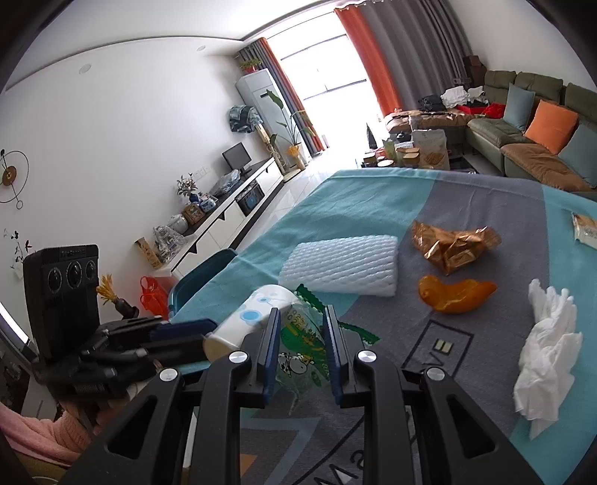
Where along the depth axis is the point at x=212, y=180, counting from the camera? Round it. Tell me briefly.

It's about 8 feet away.

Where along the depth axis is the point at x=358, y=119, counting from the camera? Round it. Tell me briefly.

It's about 10 feet away.

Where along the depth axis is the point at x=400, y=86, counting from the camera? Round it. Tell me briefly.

It's about 8 feet away.

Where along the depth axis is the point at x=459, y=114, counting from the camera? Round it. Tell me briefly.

It's about 5 feet away.

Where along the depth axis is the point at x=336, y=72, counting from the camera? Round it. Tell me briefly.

It's about 9 feet away.

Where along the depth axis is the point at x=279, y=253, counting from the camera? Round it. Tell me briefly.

It's about 1 foot away.

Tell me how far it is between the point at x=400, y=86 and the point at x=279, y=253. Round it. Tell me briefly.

Around 11 feet.

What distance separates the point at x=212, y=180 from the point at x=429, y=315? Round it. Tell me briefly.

Straight line: 8 feet.

